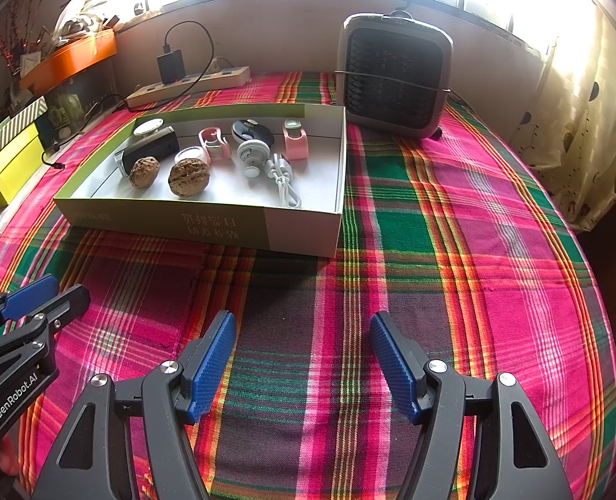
Euclidean the surface at [299, 235]–the grey heater at pixel [393, 79]: 18.8 centimetres.
Euclidean the surface at [486, 190]–the surface at [343, 107]: 15.8 centimetres.
Euclidean the surface at [230, 401]–the surface at [173, 243]: 10.5 centimetres.
Euclidean the surface at [222, 418]–the surface at [222, 261]: 8.8 centimetres.
the grey heater at pixel [393, 79] depth (from camera): 19.5 centimetres.
